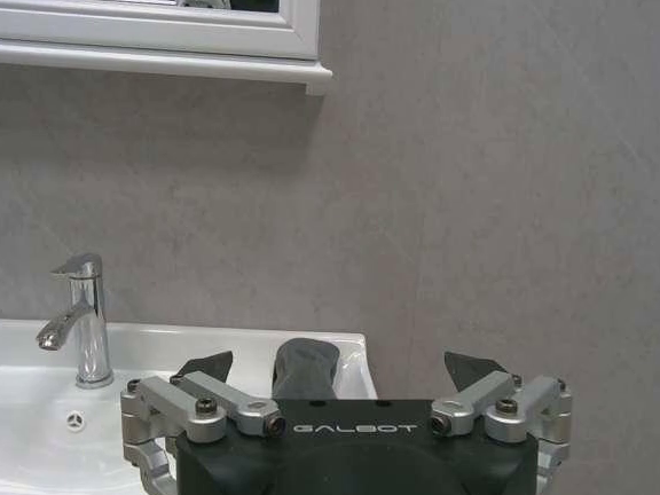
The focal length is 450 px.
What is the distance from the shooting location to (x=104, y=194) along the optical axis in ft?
2.158

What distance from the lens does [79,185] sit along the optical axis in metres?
0.653

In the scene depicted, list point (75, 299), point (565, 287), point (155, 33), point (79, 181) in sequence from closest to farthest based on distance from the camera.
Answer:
point (155, 33) → point (75, 299) → point (79, 181) → point (565, 287)

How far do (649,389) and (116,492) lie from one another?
863 mm

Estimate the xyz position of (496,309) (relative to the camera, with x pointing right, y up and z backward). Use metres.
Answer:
(0.271, -0.102, -0.734)

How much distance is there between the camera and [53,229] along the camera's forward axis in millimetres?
661

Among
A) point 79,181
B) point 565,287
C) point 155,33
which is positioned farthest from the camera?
point 565,287

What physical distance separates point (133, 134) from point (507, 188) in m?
0.568

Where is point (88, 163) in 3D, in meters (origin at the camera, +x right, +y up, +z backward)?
(-0.355, 0.124, -0.648)

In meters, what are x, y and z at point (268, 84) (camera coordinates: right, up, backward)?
(-0.089, 0.236, -0.647)

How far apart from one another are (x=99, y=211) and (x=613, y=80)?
31.37 inches

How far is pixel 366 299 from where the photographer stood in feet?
2.350

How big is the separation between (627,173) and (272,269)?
575 millimetres

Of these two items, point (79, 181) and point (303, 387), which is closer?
point (303, 387)

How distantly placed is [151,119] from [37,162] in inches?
7.13

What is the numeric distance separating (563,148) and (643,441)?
546 millimetres

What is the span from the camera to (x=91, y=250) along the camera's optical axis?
671 mm

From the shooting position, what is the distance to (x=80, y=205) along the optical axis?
2.158 ft

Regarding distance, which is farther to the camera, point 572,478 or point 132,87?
point 572,478

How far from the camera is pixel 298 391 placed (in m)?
0.568

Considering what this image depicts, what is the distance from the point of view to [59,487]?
1.855ft

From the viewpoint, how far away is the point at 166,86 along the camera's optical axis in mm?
638
